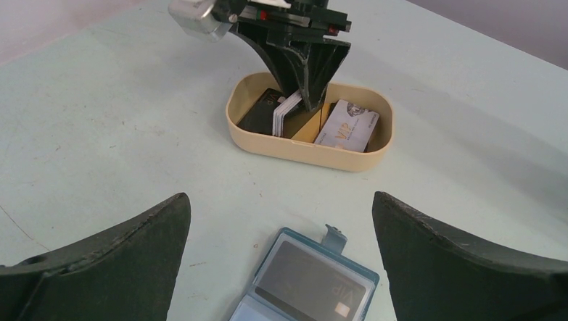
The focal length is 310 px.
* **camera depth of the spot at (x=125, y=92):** 42.0 centimeters
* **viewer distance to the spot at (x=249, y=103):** 39.9 centimeters
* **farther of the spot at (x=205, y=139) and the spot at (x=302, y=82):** The spot at (x=205, y=139)
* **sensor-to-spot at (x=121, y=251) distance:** 8.6 centimeters
